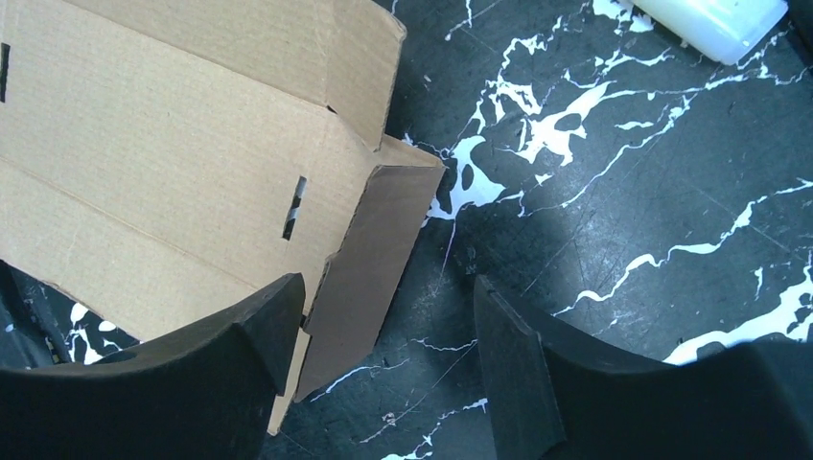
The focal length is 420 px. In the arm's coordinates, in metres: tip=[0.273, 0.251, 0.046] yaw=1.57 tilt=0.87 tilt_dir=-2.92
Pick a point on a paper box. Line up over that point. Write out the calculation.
Paper box: at (204, 174)
Going straight down, the gripper lands at: (401, 275)
Error right in the image ≈ -0.090 m
Error up in the image ≈ 0.044 m
Image right, in the arm's axes = (cos(yaw), sin(yaw)) = (cos(1.57), sin(1.57)) = (0.001, 1.000)
Image up, in the arm's axes = (-sin(yaw), cos(yaw)) = (-1.000, 0.001)
Move = error right · image right + error up · image up = -0.090 · (0.001, 1.000) + 0.044 · (-1.000, 0.001) = (-0.044, -0.090) m
Goal = tip + move = (0.273, 0.251) + (-0.044, -0.090) = (0.229, 0.161) m
Distance to move = √((-0.044)² + (-0.090)²) = 0.100 m
Lined up already (within 0.02 m)? 0.100 ≥ 0.02, so no
